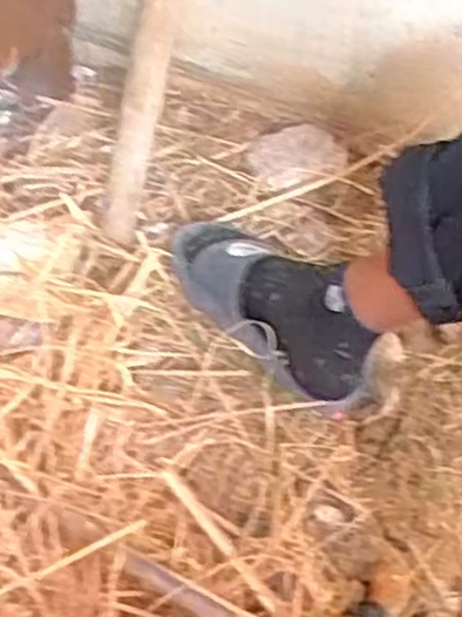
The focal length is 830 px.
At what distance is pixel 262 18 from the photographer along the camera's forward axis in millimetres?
936

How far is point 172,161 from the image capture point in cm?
98.1

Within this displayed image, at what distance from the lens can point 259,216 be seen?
92.7 cm

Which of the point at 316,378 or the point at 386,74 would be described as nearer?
the point at 316,378

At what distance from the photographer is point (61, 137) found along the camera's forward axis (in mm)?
990

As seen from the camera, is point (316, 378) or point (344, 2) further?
point (344, 2)

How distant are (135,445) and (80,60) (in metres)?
0.580

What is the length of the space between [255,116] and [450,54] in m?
0.285

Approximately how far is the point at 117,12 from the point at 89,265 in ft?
1.291

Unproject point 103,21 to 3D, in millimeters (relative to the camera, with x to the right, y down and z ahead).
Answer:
(-160, -364, 1047)

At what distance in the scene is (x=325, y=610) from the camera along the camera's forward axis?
0.666 meters

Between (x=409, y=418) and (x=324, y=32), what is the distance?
0.443 m

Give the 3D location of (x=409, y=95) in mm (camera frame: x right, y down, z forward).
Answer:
(201, -239, 900)

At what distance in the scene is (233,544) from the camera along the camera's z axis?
672mm

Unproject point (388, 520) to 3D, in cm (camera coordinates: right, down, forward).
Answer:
(13.7, 18.3, 71.8)

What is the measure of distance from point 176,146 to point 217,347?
312 mm

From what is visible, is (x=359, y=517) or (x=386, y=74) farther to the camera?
(x=386, y=74)

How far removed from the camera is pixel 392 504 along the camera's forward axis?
0.725m

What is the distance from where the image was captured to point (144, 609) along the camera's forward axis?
63.3 centimetres

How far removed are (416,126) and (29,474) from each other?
1.859 feet

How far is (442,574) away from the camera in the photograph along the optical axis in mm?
690

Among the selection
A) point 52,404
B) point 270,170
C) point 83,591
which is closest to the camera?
point 83,591

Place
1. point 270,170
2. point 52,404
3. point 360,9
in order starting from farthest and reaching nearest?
point 270,170 > point 360,9 > point 52,404
